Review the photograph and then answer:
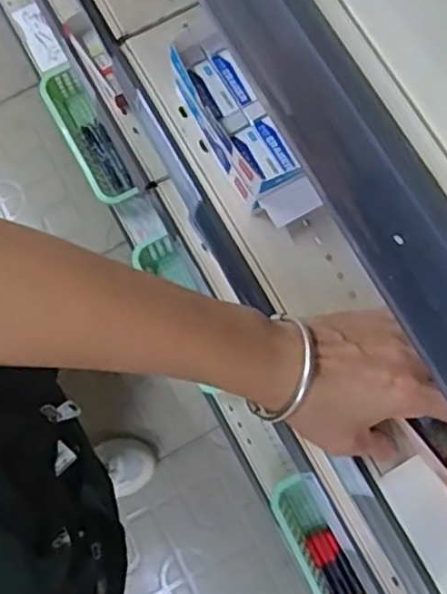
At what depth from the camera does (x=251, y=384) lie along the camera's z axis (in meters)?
0.35

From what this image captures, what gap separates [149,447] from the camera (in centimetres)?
120.1

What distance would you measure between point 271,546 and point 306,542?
0.25 m

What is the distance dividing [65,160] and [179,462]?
2.295ft

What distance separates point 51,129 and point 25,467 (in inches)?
44.96

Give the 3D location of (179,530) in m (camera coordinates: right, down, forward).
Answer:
(-0.086, 0.444, 1.279)

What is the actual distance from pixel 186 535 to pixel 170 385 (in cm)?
31.6

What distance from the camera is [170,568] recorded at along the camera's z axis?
120.8 cm

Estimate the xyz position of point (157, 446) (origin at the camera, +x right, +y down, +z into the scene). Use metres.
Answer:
(-0.121, 0.271, 1.207)

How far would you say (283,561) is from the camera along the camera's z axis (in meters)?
1.28

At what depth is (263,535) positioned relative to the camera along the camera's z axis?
4.306 ft

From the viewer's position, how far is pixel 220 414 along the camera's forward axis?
1.10 metres

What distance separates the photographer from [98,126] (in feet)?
3.80

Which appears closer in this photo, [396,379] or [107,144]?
[396,379]

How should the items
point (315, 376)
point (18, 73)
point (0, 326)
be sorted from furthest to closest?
1. point (18, 73)
2. point (315, 376)
3. point (0, 326)

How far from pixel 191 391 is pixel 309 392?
836 mm

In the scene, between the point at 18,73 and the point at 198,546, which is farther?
the point at 18,73

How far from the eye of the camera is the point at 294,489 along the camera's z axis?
1.02 meters

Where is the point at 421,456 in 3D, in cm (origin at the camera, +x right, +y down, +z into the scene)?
(12.4, 10.0, 43.0)

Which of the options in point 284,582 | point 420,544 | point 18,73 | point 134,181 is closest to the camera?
point 420,544

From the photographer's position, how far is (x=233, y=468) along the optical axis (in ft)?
4.46

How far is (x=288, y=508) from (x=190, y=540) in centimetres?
31.1

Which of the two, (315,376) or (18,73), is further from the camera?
(18,73)
